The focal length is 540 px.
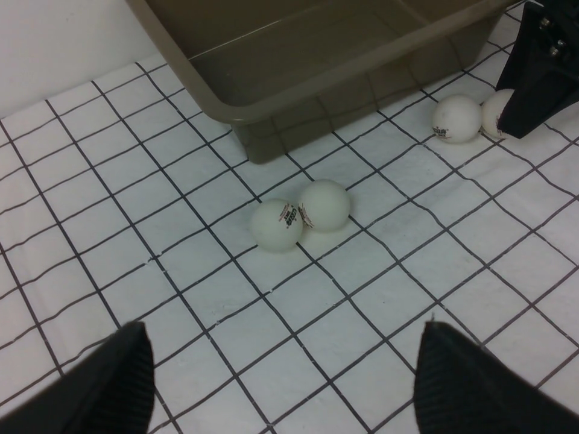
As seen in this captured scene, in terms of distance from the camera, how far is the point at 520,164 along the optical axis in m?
0.455

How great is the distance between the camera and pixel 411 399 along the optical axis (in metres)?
0.347

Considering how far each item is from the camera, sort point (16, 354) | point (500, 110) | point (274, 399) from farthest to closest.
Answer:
1. point (500, 110)
2. point (16, 354)
3. point (274, 399)

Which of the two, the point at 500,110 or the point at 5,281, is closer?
the point at 5,281

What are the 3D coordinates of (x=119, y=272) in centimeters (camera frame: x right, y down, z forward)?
(-13.0, 4.3, 41.4)

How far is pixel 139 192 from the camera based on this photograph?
46.0 cm

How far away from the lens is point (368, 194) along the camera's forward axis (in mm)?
446

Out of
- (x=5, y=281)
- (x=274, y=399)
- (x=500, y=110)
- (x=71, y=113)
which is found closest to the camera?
(x=274, y=399)

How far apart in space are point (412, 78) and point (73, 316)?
0.330 meters

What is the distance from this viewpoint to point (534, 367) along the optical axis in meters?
0.356

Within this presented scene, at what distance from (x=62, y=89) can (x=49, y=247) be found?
0.615ft

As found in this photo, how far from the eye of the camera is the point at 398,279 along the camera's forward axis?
0.398 m

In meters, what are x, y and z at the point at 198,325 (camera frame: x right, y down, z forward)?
(-0.065, 0.077, 0.385)

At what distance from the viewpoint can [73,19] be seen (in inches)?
19.42

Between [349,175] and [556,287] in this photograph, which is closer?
[556,287]

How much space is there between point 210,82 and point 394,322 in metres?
0.298

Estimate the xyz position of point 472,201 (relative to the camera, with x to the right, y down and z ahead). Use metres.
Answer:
(0.144, -0.013, 0.436)

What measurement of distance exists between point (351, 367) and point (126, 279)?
0.179 m

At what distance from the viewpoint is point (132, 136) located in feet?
1.642

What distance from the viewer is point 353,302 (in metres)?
0.389

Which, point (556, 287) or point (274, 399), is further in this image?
point (556, 287)

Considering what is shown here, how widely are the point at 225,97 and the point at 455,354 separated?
17.82 inches

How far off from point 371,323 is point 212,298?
11.5cm
